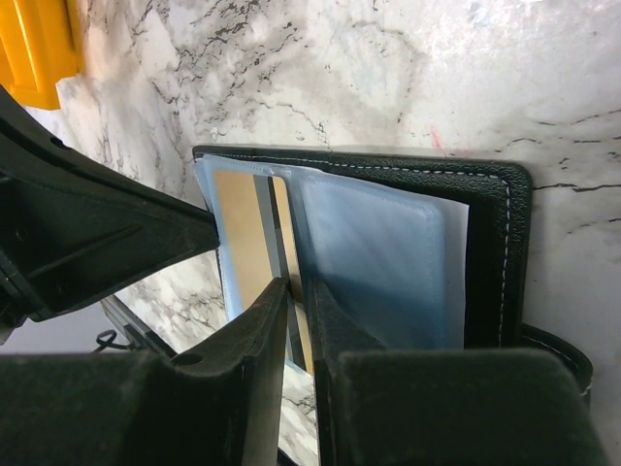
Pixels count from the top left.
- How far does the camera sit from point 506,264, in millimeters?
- 87 mm
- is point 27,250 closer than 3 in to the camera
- no
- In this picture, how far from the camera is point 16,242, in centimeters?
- 15.4 cm
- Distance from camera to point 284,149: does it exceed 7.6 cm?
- yes
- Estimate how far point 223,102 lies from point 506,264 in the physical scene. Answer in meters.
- 0.126 m
